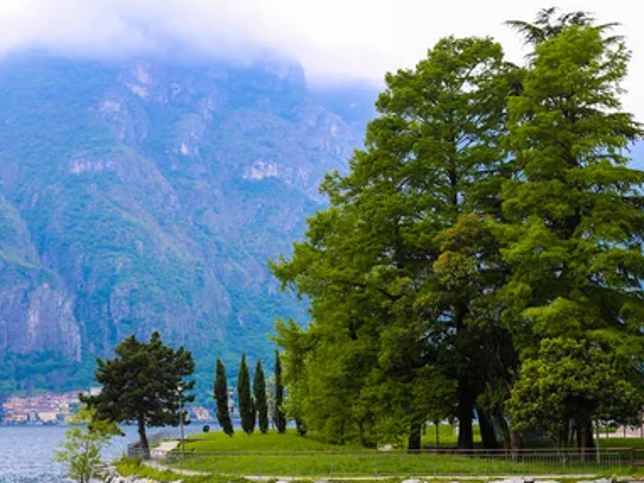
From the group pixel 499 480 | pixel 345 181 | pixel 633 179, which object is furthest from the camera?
pixel 345 181

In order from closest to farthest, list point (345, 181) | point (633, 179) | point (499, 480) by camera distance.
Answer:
point (499, 480)
point (633, 179)
point (345, 181)

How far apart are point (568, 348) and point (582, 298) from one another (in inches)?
160

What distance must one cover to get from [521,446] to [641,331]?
8281 mm

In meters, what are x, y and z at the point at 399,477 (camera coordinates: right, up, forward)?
(3.36, -10.22, 41.79)

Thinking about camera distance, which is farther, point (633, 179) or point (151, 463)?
point (151, 463)

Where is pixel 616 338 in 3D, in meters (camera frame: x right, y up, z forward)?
(13.29, -4.41, 44.45)

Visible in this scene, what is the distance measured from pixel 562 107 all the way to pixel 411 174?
8.84 m

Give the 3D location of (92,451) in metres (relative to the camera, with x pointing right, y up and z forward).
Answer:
(-15.41, -14.13, 63.61)

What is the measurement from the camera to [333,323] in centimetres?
5592

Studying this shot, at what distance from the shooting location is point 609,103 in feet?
165

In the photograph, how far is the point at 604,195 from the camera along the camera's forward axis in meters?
48.5

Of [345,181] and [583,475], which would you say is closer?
[583,475]

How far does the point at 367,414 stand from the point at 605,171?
17560mm

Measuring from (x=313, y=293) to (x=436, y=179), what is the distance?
9.75 metres

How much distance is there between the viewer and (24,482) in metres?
69.6

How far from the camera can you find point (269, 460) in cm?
4861

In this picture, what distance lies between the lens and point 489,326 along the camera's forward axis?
49260 millimetres

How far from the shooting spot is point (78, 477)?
63999 mm

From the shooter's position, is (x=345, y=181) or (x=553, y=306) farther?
(x=345, y=181)

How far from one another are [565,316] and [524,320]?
2.91 metres

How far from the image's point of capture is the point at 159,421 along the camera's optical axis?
7103 centimetres

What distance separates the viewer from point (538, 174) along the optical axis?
1965 inches
